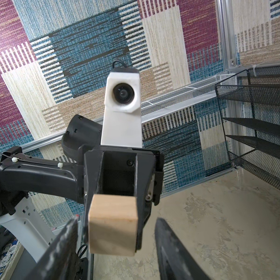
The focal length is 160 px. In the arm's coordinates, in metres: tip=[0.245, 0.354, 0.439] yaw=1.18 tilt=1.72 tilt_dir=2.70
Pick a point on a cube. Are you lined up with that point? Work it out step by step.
Cube: at (112, 225)
Where the gripper would land if lowered vertically: (115, 227)
Error right in the image ~ -0.001 m
Error up in the image ~ -0.001 m
Image right, in the arm's axes = (cos(yaw), sin(yaw)) = (cos(1.18), sin(1.18)) = (0.381, 0.925)
Image up, in the arm's axes = (-sin(yaw), cos(yaw)) = (-0.925, 0.381)
Move = error right * image right + error up * image up = -0.001 * (0.381, 0.925) + (-0.001) * (-0.925, 0.381) = (0.001, -0.001) m
Target = tip + move = (0.245, 0.354) + (0.001, -0.001) = (0.246, 0.353) m
Length of the move = sqrt(0.001**2 + (-0.001)**2) = 0.001 m
Lined up (within 0.02 m)? 0.001 < 0.02, so yes
